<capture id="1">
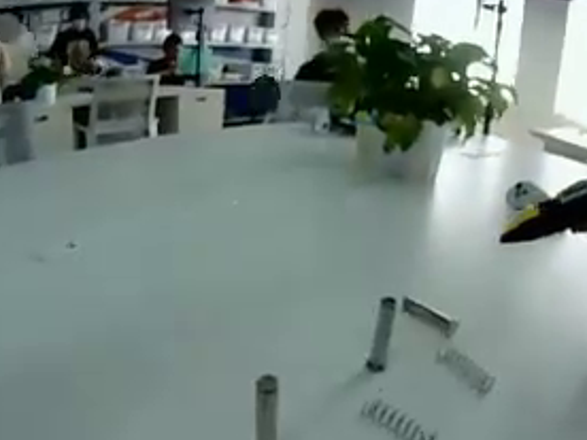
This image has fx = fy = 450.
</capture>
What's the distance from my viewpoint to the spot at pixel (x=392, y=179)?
88.4 cm
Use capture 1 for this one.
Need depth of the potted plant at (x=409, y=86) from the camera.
83.6 cm
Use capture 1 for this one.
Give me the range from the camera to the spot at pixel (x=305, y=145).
116.7 cm
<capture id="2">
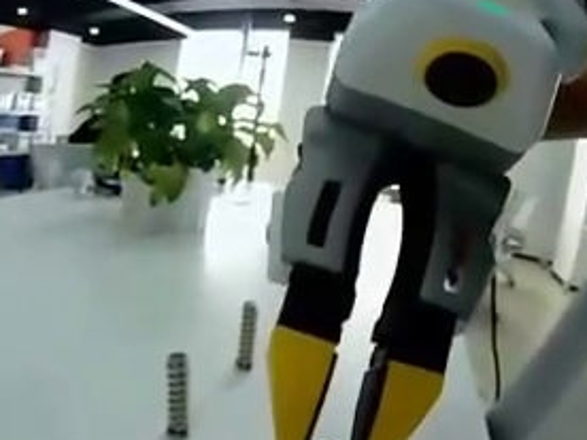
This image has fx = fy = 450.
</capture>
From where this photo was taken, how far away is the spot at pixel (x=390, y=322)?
14.7 cm
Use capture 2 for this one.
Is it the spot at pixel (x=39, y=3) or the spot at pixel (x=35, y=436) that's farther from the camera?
the spot at pixel (x=39, y=3)
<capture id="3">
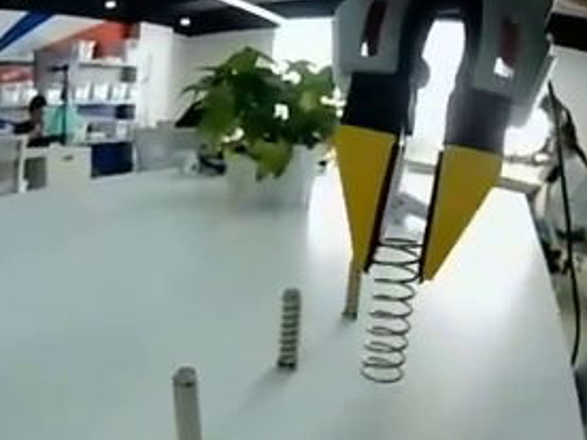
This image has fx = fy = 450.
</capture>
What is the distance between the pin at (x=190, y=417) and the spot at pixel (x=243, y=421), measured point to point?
6.3 cm
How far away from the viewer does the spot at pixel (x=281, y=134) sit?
87.4 cm
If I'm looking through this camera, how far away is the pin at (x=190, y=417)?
18.9 cm
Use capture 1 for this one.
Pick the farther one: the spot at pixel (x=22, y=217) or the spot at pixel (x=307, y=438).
the spot at pixel (x=22, y=217)
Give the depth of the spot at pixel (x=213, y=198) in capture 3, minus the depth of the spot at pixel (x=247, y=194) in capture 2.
-64.2 cm
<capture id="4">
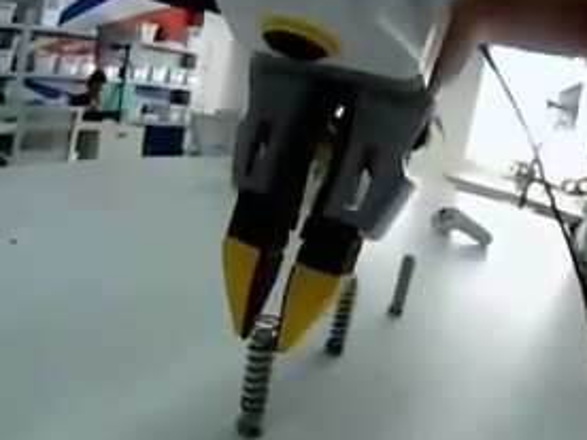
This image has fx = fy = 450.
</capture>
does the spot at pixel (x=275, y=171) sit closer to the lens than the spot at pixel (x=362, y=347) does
yes
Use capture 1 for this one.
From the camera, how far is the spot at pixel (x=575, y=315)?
41.1 cm
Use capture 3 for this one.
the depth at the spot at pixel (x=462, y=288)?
50.6 cm
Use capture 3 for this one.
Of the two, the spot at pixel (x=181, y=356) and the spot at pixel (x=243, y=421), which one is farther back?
the spot at pixel (x=181, y=356)
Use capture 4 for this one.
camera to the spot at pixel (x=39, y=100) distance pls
451.5 cm
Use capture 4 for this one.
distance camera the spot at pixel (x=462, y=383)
30.1 cm
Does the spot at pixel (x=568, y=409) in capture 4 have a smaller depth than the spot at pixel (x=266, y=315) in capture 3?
yes
